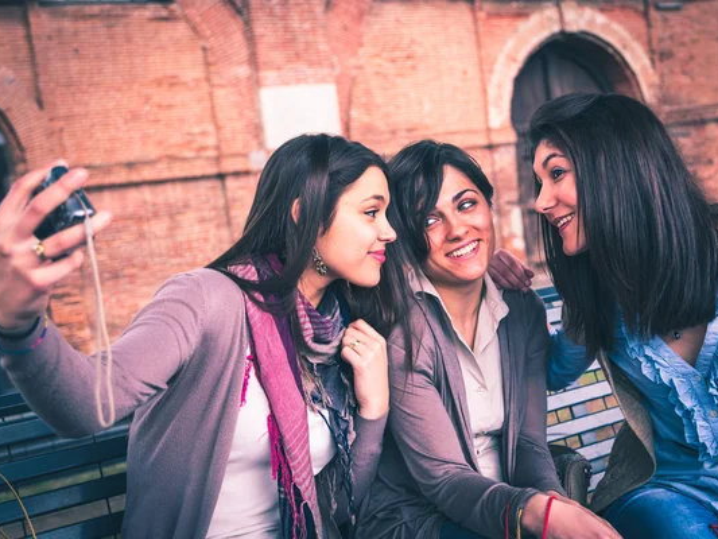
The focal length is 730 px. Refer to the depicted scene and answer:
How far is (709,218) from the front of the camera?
2129 millimetres

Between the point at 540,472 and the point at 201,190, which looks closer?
the point at 540,472

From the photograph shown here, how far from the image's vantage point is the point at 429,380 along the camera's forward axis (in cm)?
231

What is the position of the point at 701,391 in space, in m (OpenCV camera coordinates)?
(1.00, 0.36, 2.10)

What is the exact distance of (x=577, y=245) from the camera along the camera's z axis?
7.16 ft

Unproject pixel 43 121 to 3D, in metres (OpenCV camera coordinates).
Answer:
(-3.61, -1.69, 8.42)

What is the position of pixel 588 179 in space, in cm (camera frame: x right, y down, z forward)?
(66, -26, 209)

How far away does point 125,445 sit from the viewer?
2.24 m

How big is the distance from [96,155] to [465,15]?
566 centimetres

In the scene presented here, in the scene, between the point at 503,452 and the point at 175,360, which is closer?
the point at 175,360

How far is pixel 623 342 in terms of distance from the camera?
7.41 feet

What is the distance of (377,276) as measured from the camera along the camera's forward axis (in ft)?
7.31

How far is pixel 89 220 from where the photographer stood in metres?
1.20

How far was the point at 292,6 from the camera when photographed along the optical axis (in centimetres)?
936

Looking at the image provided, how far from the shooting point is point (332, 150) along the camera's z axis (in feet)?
7.18

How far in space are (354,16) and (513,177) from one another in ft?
11.0

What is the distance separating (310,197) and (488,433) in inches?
39.9

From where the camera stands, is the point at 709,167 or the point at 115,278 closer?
the point at 115,278

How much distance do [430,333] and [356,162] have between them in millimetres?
609

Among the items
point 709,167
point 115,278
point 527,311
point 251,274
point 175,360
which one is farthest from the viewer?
point 709,167

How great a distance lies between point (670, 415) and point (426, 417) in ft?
2.47

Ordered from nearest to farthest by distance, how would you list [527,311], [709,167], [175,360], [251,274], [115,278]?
[175,360]
[251,274]
[527,311]
[115,278]
[709,167]

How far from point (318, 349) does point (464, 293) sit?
0.63 meters
